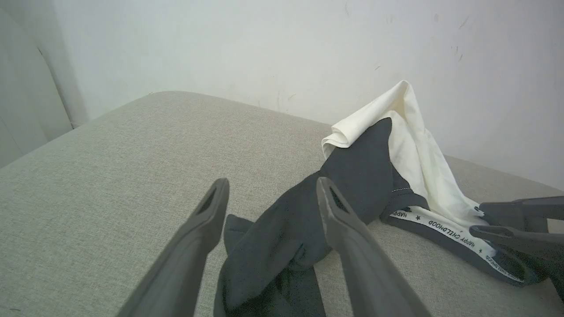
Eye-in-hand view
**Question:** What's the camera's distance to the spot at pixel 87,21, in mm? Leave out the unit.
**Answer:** 595

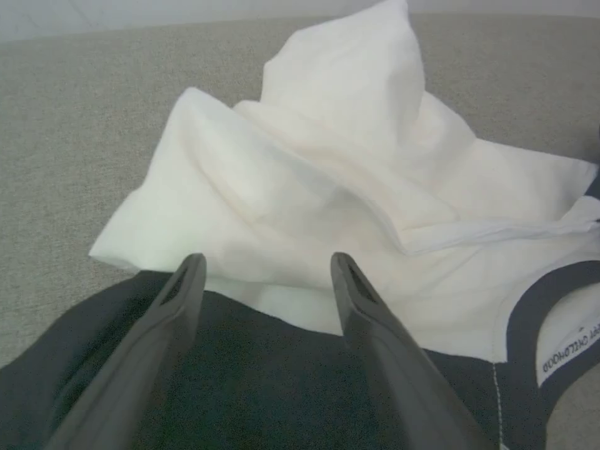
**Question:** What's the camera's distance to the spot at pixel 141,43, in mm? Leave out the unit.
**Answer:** 252

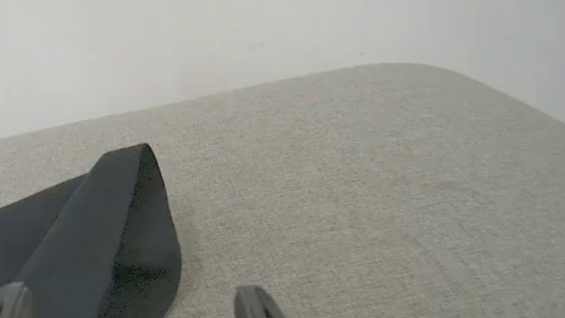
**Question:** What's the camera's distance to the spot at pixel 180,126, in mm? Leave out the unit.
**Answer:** 394

